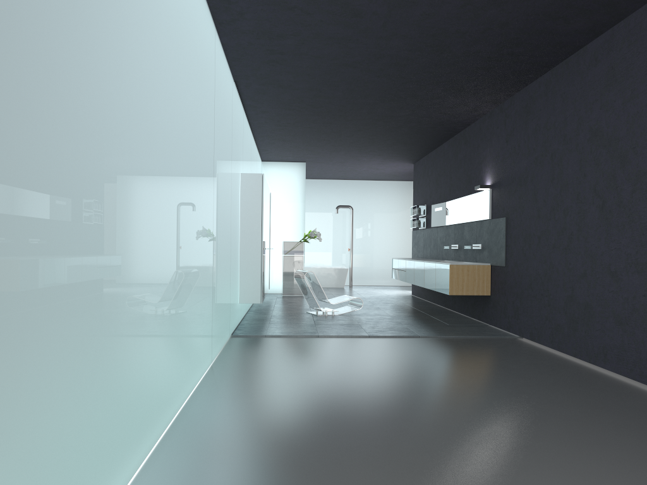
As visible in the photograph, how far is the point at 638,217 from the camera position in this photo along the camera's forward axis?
18.6 feet

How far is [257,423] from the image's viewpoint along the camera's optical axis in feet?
13.9

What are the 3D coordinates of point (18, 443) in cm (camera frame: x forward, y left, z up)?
(183, 100, -62)

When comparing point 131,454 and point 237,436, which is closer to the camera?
point 131,454

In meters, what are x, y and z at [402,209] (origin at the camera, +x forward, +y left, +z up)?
(20.06, -2.84, 1.60)

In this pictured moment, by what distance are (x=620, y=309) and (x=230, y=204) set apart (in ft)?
16.8

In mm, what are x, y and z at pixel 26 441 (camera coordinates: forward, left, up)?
(1890, 1001, -631)

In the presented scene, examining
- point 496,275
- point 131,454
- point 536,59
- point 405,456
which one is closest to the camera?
point 131,454

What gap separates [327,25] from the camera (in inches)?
245

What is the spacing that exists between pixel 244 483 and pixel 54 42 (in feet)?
7.87

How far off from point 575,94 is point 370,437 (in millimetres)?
5262

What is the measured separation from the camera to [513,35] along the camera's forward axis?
644 cm

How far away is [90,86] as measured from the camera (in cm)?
244

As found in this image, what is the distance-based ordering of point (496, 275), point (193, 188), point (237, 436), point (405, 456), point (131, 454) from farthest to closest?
point (496, 275), point (193, 188), point (237, 436), point (405, 456), point (131, 454)

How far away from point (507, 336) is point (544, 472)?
17.9 feet

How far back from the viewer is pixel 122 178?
9.59 feet

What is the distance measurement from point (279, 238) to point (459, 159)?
6.12 m

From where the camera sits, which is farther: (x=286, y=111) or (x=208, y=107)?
(x=286, y=111)

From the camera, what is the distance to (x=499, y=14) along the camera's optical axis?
5863mm

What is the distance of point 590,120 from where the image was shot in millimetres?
6601

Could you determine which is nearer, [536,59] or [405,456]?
[405,456]

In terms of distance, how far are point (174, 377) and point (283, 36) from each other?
4.24 metres

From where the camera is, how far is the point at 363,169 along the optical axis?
17412mm
